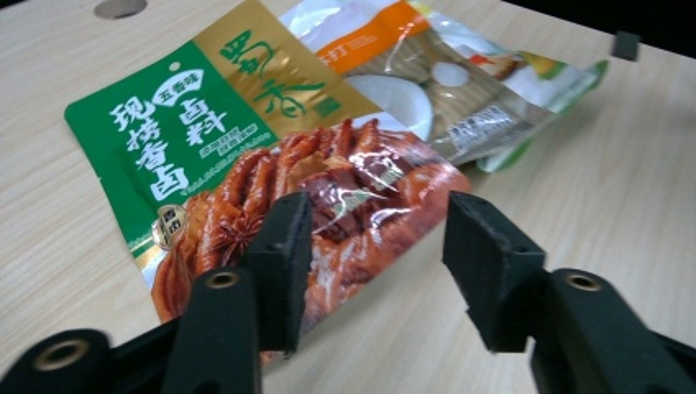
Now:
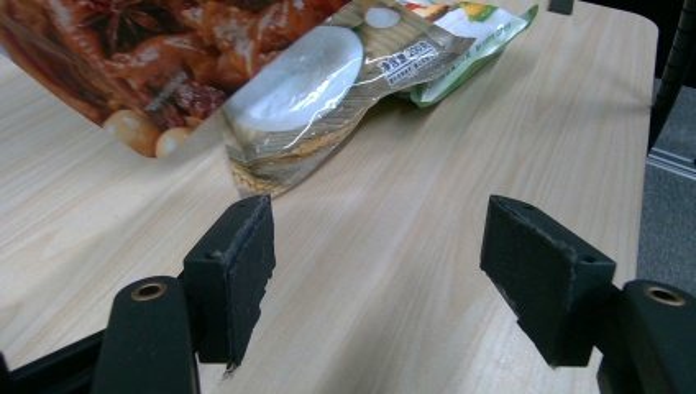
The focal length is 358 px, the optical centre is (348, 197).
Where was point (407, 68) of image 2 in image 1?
[478, 134]
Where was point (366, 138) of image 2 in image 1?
hidden
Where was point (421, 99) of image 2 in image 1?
[486, 167]
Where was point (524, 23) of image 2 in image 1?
[592, 78]
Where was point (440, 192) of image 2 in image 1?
hidden
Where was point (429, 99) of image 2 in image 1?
[493, 166]
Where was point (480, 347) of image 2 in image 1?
out of view
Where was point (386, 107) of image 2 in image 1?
hidden
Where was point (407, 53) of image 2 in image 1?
[478, 118]
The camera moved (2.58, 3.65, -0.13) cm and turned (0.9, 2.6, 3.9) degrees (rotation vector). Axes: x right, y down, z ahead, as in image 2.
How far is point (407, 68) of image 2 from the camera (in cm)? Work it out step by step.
Match in image 1: (478, 134)
Lens distortion: small
Corrected for the turn = (478, 134) rotated by (-0.9, -2.6, -3.9) degrees = (455, 133)
Disparity in y = 133 - 68 = 65 px
Pixels from centre = 133 - 197 = -64 px
Depth = (focal length * move down - pixels from centre * move ahead) / disparity = (358 * 3.65 - (-64) * (-0.13)) / 65 = (1306.7 - 8.32) / 65 = 1298.38 / 65 = 20.0 cm
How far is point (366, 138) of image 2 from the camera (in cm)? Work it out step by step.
Match in image 1: hidden, so can't triangulate
Depth ≈ 22.4 cm
